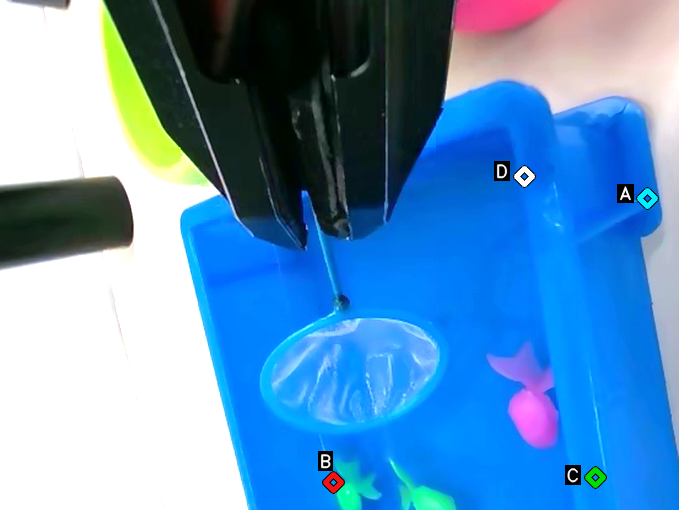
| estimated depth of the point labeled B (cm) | 26 |
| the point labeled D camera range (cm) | 11 |
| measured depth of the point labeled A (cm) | 14 |
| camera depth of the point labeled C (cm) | 11 |
